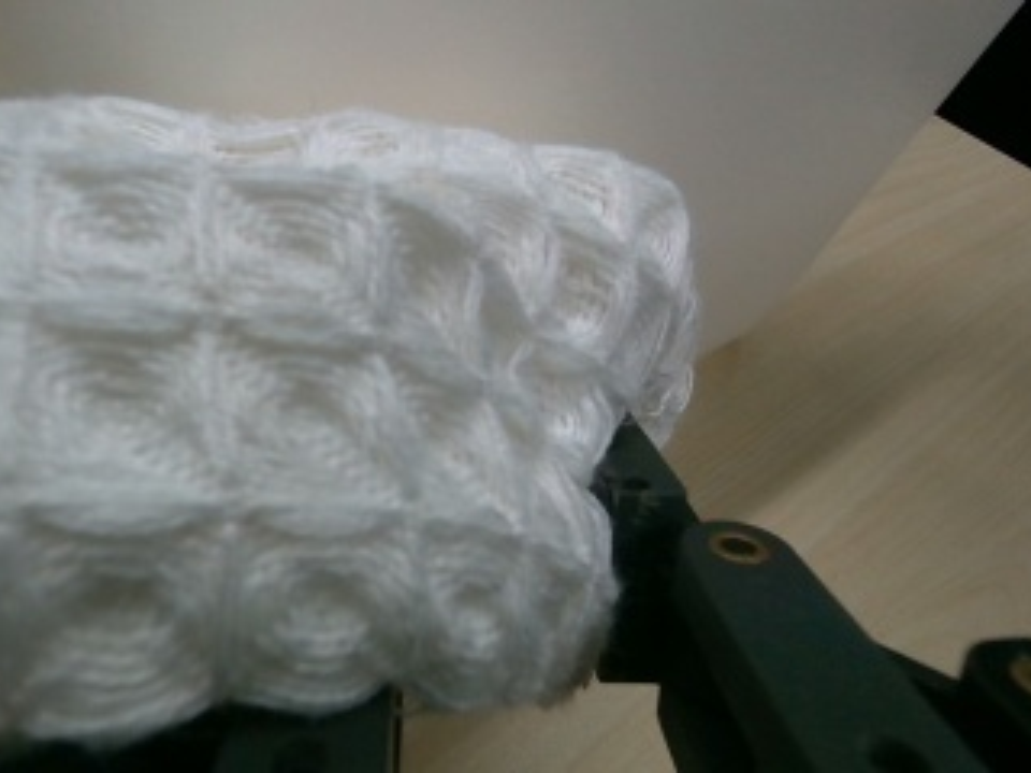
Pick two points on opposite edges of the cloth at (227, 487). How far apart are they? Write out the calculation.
Physical size ≈ 4.9 cm
Edges: (227, 120), (227, 700)
Apparent size = 700 − 120 = 580 px
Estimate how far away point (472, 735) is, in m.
0.168
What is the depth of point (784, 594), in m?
0.065
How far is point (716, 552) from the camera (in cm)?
7.2
